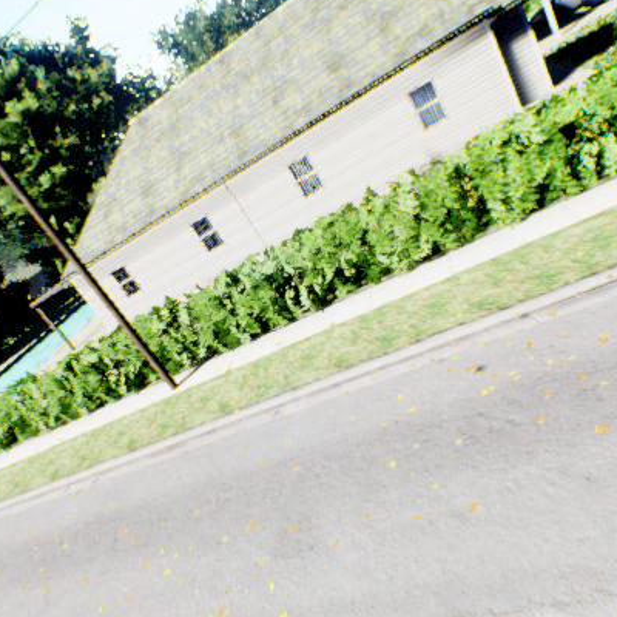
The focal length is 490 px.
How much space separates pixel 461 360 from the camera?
24.5ft

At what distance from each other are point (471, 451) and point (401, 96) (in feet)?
49.9

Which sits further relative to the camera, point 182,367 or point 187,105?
point 187,105

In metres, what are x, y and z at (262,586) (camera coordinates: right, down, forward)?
(-0.55, 3.26, 5.67)

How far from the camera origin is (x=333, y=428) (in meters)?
7.65

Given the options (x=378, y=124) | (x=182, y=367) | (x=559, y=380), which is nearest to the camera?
(x=559, y=380)

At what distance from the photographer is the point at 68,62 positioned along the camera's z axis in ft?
227

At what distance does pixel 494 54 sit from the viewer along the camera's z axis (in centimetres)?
1705

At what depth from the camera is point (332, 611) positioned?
4.96 meters

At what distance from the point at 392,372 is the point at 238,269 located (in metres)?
5.90

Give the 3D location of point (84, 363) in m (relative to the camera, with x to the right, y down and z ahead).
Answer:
(-6.43, 1.56, 13.62)

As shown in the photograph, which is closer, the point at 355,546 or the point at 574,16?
the point at 355,546

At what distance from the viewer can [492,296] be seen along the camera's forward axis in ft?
27.2

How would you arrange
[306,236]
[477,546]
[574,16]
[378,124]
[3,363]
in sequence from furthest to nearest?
1. [3,363]
2. [574,16]
3. [378,124]
4. [306,236]
5. [477,546]

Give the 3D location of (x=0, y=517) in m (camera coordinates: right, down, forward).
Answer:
(-7.64, 5.18, 11.58)

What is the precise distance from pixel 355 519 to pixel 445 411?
6.20 feet

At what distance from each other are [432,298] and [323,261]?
279cm

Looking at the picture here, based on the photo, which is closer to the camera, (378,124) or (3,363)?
(378,124)

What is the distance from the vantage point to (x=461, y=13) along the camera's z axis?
54.9 feet

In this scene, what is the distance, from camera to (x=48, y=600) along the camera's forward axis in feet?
24.9

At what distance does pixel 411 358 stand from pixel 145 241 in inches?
665

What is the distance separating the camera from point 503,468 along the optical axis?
544 centimetres

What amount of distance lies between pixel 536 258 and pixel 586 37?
1883cm
